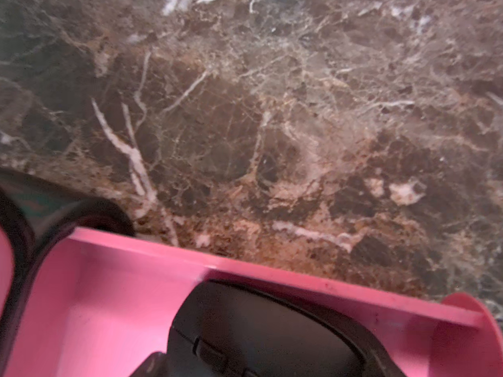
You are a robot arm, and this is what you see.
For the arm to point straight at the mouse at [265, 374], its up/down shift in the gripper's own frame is 5 mm down.
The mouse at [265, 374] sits 97 mm from the camera.
